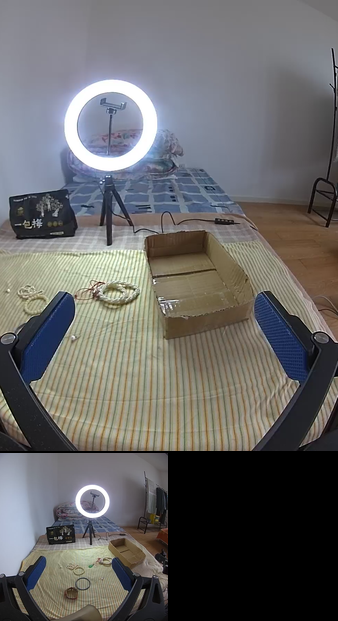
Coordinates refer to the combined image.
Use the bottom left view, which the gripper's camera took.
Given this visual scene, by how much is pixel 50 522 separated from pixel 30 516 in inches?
22.89

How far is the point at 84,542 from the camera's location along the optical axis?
674 mm

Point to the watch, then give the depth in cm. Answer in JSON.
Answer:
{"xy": [71, 593], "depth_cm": 28.5}

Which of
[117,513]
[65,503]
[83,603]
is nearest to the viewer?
[83,603]

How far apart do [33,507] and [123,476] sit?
214.6 centimetres

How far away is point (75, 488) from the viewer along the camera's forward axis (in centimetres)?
153.3

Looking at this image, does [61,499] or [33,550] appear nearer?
[33,550]

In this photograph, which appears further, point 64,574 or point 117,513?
point 117,513

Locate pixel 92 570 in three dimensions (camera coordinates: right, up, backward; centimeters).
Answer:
(4.7, -18.1, -40.6)

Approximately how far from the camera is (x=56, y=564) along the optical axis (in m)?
0.430

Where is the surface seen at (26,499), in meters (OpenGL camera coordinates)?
(-0.429, 0.282, -0.439)

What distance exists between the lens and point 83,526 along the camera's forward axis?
41.91 inches

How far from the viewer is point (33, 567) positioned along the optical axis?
73 millimetres

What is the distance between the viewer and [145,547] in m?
1.101

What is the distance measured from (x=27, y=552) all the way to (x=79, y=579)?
421mm

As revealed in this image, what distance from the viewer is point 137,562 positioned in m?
0.363

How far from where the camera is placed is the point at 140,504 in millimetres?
1781

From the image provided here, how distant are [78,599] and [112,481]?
2.152 m
